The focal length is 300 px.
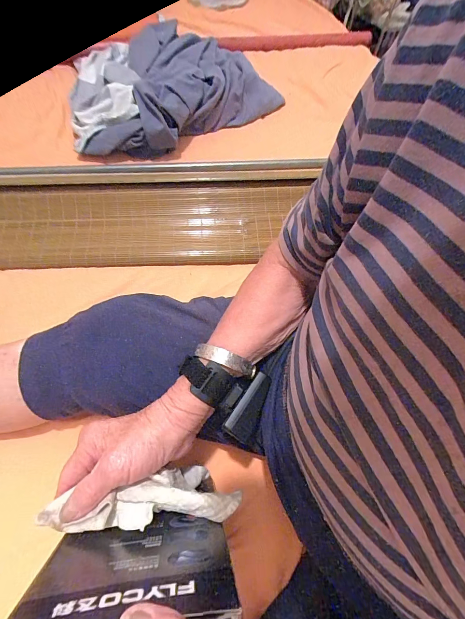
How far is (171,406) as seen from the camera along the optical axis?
272 mm

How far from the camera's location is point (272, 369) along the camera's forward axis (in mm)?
325

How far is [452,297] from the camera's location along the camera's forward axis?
0.141m

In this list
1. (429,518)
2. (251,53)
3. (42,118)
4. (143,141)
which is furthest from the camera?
(251,53)

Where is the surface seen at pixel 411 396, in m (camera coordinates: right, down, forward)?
(0.098, 0.047, 0.162)

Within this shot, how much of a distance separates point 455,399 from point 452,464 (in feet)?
0.101

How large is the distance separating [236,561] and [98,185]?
0.616m

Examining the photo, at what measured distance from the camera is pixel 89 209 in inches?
21.05

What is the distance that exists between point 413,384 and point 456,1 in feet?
0.645

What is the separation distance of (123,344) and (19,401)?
0.136 meters

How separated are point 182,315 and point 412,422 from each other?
25.2 cm

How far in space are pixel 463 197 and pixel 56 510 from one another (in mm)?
370

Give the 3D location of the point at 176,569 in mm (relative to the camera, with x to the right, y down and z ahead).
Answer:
(-39, 180, 207)

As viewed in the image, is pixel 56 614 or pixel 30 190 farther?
pixel 30 190

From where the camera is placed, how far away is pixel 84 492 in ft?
0.820

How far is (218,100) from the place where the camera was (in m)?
0.667

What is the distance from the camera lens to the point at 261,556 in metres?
0.336

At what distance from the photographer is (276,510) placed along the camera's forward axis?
13.98 inches

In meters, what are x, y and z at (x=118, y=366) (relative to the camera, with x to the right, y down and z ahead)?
(-0.125, 0.062, 0.324)

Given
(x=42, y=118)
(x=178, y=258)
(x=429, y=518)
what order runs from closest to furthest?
(x=429, y=518) < (x=178, y=258) < (x=42, y=118)

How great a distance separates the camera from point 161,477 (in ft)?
0.887

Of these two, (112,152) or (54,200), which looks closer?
(54,200)
